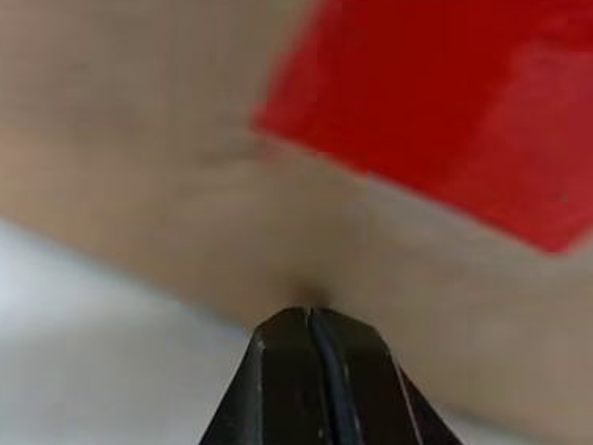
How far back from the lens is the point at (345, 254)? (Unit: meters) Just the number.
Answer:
0.082
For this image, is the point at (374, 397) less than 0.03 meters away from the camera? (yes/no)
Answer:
No
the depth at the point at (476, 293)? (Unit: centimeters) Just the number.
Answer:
8.2
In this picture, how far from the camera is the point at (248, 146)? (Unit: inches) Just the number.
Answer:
2.8
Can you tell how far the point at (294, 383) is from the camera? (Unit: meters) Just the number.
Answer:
0.067
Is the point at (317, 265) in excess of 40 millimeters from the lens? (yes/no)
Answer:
Yes
